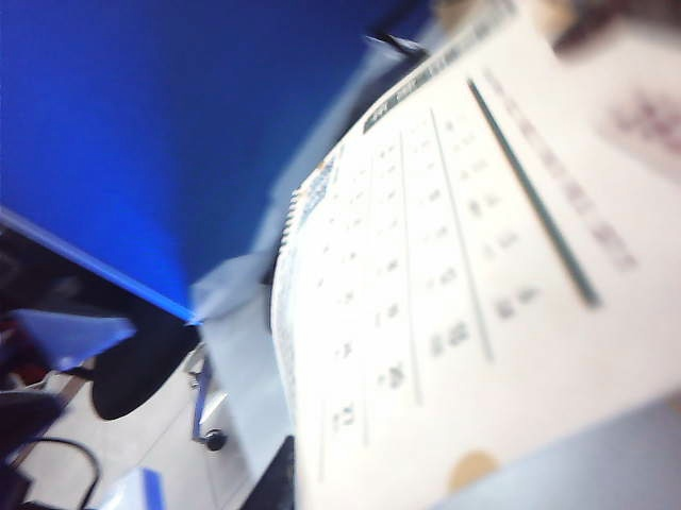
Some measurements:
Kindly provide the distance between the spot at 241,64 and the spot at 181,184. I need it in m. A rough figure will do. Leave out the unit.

0.13

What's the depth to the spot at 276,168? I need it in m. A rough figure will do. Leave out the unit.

0.51

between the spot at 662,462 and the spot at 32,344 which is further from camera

spot at 32,344

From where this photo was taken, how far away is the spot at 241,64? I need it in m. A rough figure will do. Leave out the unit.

0.45

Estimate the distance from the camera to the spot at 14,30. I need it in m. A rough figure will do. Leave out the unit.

0.37

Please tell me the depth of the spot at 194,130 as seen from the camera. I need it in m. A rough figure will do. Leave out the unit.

0.46

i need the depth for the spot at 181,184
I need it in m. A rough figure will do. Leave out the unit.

0.48

